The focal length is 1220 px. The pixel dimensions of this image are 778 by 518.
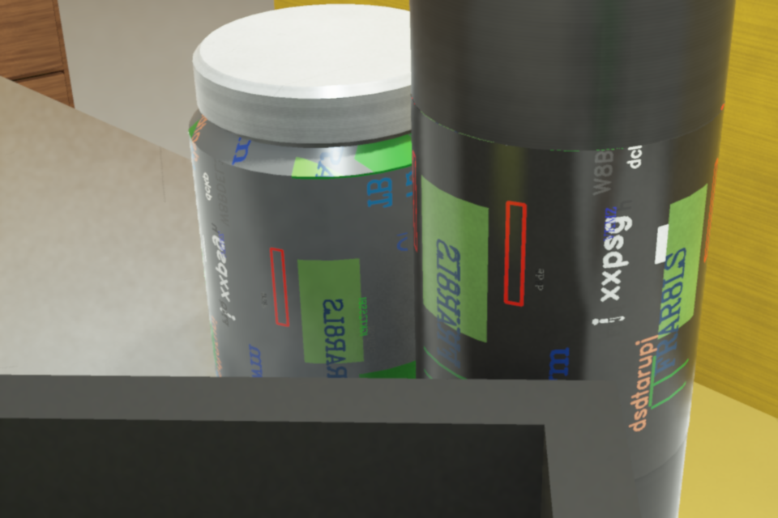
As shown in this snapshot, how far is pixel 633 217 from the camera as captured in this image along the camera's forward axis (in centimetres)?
21.9

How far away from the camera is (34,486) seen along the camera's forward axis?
22.2 cm

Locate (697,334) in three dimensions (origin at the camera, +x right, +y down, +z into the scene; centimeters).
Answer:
(6.3, 1.6, 25.1)

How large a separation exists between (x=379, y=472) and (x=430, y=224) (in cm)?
5.0

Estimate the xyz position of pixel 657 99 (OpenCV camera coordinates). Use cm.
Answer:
(4.6, -2.7, 20.9)

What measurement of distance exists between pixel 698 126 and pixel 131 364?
0.672 feet

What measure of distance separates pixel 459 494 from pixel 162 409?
55 millimetres

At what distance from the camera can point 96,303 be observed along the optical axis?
39.8 cm

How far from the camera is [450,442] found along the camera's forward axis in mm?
212

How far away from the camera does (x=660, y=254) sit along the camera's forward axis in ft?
0.740

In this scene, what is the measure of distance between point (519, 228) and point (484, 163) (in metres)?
0.013

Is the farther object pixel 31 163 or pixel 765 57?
pixel 765 57

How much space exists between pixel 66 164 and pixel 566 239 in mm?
322

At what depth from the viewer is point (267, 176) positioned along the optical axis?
0.283 meters

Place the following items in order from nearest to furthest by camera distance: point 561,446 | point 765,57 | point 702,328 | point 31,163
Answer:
point 561,446
point 31,163
point 765,57
point 702,328

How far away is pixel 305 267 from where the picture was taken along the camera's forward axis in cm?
29.2

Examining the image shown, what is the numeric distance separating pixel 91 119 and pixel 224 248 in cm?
25.9

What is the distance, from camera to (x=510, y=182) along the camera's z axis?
217 millimetres

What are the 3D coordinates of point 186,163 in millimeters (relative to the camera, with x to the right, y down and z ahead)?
(-81, -38, 493)

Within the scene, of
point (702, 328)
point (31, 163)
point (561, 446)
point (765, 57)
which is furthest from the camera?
point (702, 328)

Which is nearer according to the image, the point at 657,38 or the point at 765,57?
the point at 657,38

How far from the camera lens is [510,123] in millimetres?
212

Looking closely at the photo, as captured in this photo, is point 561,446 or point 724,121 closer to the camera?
point 561,446
